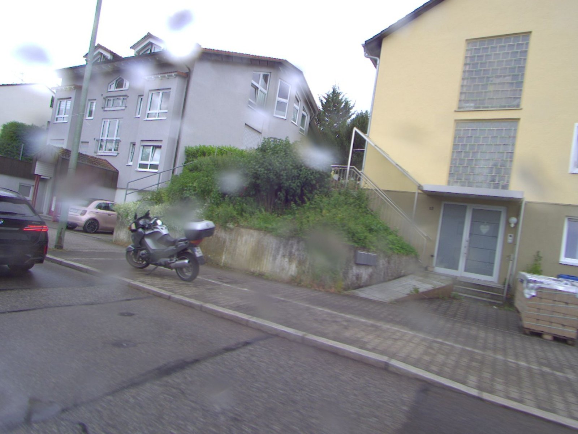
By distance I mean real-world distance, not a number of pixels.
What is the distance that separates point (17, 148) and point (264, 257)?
23770mm

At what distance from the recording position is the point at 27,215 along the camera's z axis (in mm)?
5886

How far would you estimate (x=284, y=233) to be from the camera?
970 cm

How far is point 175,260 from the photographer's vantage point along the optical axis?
7373mm

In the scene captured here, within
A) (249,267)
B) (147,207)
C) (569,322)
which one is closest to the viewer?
(569,322)

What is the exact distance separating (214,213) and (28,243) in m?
5.84

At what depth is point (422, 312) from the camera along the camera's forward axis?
771 centimetres

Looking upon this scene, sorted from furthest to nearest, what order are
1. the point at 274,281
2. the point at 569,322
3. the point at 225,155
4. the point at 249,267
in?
the point at 225,155, the point at 249,267, the point at 274,281, the point at 569,322

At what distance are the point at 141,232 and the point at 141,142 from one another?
14.4m

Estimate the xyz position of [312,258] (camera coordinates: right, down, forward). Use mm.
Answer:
(605, 1041, 9206)

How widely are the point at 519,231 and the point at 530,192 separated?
122cm

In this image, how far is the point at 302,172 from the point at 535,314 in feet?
22.9

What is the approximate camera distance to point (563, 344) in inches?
253

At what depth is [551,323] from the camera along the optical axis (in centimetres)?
663

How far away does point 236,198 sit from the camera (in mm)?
11987

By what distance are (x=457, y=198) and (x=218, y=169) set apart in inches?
343

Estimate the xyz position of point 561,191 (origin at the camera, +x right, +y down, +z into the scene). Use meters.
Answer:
(8.20, -0.73, 10.73)

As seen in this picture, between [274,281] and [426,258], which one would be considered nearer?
[274,281]

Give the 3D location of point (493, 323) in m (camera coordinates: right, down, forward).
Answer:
(4.34, 2.16, 7.48)

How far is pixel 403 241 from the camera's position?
10.9 m

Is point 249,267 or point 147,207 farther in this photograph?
point 147,207

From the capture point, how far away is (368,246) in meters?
9.50

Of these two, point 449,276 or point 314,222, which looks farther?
point 449,276
